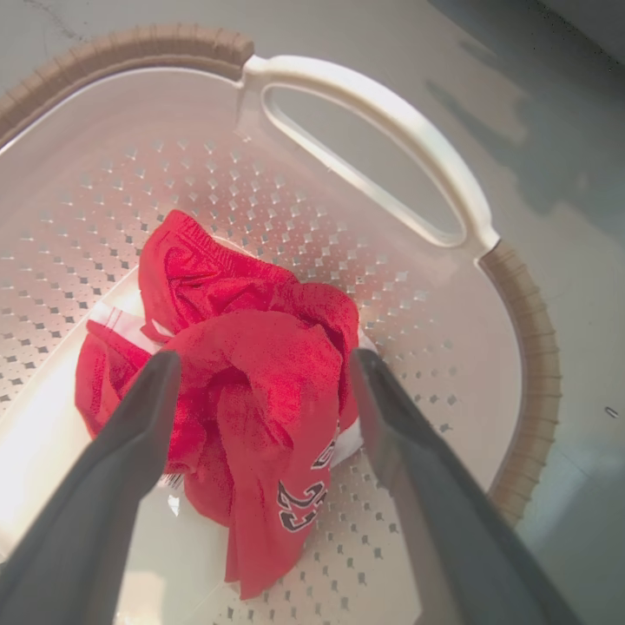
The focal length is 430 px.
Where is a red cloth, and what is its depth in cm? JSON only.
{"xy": [263, 326], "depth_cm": 20.6}
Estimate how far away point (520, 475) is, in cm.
15.1
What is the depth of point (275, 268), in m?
0.256
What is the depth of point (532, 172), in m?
0.336
